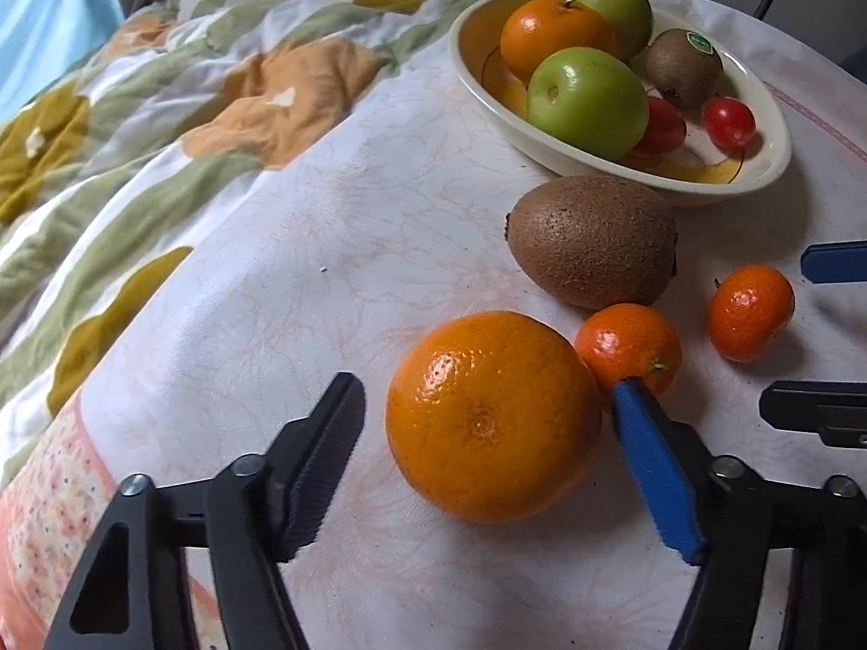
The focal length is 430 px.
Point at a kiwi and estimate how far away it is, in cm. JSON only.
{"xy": [595, 241], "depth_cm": 13.6}
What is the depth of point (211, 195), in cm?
38.8
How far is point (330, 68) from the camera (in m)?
0.492
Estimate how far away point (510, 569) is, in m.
0.110
